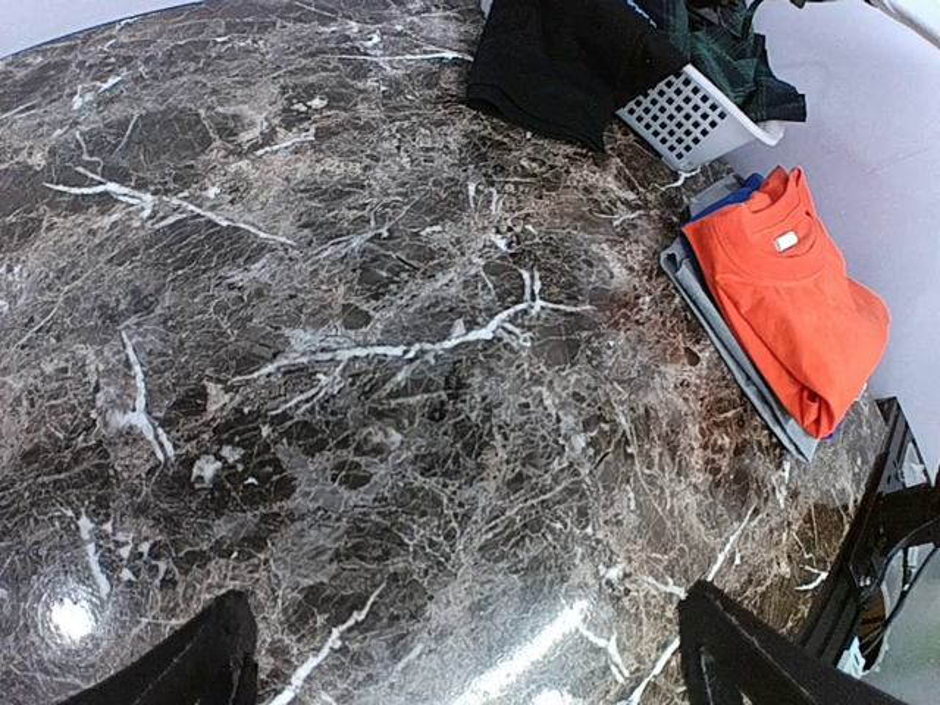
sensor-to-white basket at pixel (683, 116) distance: 38.6 cm
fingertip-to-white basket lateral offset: 19.8 cm to the right
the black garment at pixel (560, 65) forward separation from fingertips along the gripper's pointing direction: 40.1 cm
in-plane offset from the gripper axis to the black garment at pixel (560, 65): 8.7 cm to the right / 16.3 cm up
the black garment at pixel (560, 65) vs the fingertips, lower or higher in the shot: higher
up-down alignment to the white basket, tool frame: 12.5 cm up
